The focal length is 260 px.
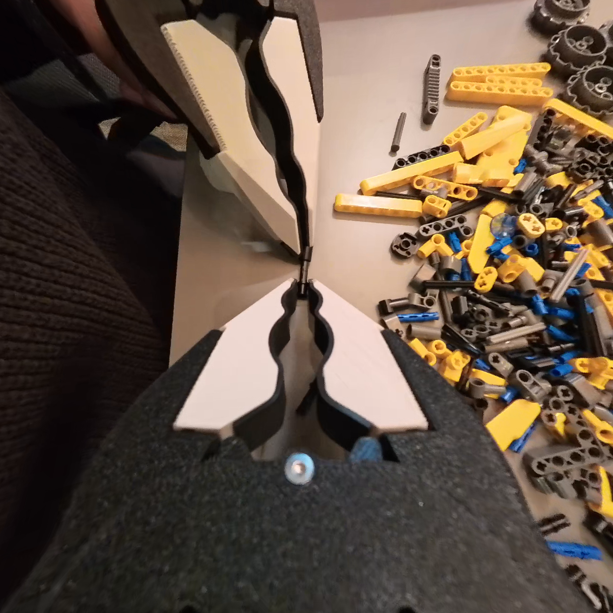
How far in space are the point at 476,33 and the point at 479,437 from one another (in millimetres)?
304

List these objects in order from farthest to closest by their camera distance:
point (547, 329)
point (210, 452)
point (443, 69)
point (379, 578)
1. point (443, 69)
2. point (547, 329)
3. point (210, 452)
4. point (379, 578)

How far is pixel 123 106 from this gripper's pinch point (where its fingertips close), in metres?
0.249

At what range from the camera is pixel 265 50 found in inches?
4.37

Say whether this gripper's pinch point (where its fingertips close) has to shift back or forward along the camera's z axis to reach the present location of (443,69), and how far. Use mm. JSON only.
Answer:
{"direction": "forward", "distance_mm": 45}

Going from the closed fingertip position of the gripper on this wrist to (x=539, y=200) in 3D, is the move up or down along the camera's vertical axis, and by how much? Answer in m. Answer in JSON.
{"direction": "up", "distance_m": 0.050}

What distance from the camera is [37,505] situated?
0.113 metres

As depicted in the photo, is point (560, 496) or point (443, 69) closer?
point (560, 496)

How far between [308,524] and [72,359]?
0.426ft

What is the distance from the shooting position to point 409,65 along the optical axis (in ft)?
0.650

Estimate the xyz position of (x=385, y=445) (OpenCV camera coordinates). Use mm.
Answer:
(19, 33, 62)

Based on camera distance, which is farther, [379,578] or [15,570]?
[15,570]

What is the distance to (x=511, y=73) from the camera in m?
0.187

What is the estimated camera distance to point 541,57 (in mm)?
200

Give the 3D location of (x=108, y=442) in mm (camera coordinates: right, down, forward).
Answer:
(-46, 32, 60)

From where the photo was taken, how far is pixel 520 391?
0.134 metres

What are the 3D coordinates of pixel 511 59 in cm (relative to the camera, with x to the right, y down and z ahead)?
(15.9, -19.2, 20.0)

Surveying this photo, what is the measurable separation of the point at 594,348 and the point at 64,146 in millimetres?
324

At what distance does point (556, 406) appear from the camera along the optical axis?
133 mm

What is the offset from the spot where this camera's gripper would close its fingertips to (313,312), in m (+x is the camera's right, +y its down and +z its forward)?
(0.004, 0.017, -0.022)

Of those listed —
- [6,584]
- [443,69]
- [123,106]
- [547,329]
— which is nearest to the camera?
[6,584]

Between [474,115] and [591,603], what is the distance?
0.282 metres

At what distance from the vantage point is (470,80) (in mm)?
189

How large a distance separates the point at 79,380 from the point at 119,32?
0.138 meters

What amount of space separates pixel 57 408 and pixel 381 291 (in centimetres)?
17.0

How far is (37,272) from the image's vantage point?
10.2 centimetres

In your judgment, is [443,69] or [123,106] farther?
[123,106]
